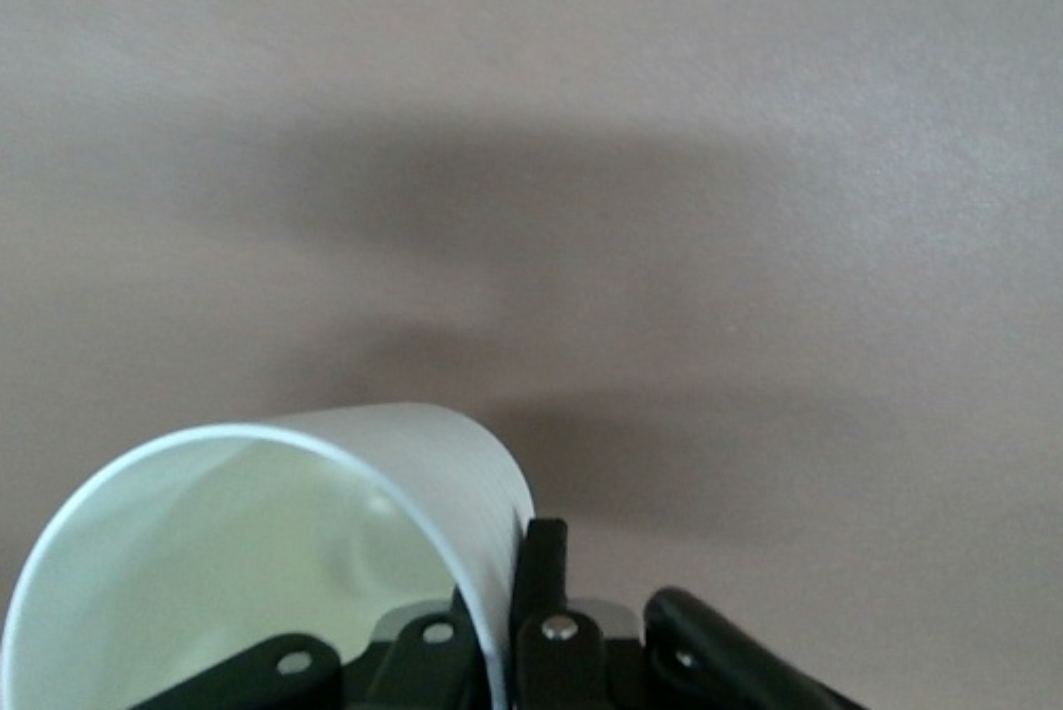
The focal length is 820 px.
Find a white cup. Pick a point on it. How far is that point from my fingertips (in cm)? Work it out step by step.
Where the fingertips would meet: pixel (514, 562), depth ≈ 16.4 cm
White cup: pixel (221, 537), depth ≈ 16.4 cm
Forward = object depth - fingertip depth = 16.4 - 16.4 = 0.0 cm
Right of the fingertips ≈ -5.9 cm
Down from the fingertips ≈ -0.5 cm
Distance = sqrt(forward^2 + right^2 + down^2) = sqrt(0.0^2 + (-5.9)^2 + (-0.5)^2) = 5.9 cm
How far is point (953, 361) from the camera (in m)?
0.200
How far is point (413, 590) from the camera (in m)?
0.195
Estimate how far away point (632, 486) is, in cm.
21.6
